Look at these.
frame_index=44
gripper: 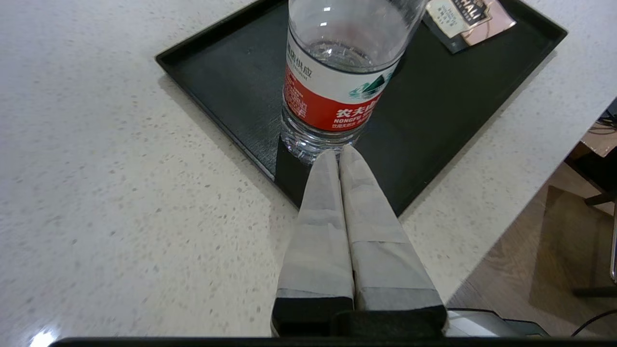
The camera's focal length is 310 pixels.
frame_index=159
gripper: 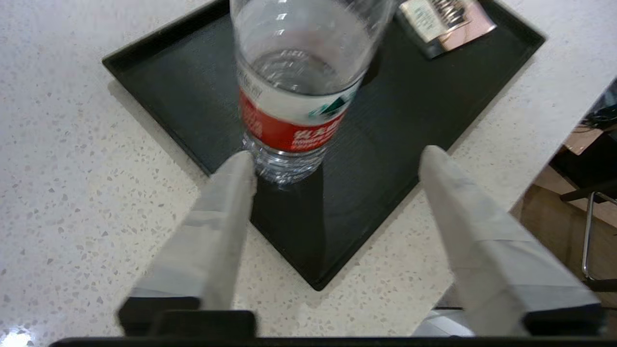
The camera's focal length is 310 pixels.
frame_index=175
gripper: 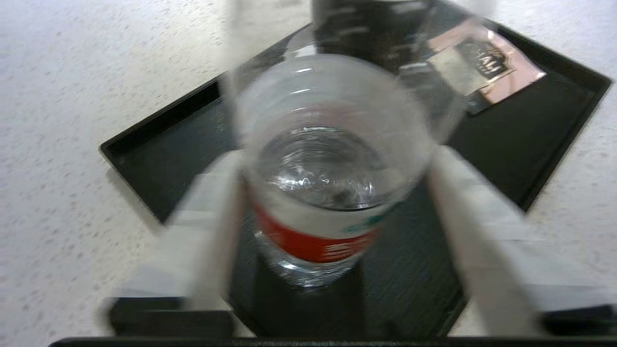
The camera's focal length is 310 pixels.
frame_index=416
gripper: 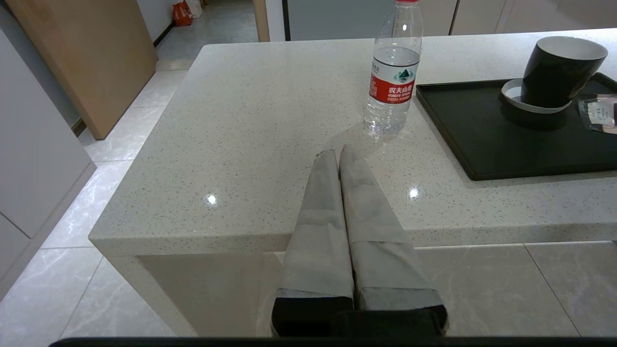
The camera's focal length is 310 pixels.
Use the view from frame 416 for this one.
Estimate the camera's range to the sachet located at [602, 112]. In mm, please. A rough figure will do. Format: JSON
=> {"value_mm": 486}
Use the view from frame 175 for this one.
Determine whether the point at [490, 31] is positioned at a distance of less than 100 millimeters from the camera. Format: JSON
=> {"value": false}
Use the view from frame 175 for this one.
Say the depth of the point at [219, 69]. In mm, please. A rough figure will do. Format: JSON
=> {"value_mm": 292}
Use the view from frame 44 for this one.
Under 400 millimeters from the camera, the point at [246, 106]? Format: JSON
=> {"value": true}
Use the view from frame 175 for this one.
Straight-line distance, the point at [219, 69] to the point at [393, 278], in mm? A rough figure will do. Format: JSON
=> {"value_mm": 237}
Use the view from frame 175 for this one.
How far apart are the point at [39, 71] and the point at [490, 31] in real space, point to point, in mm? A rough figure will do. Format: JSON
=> {"value_mm": 433}
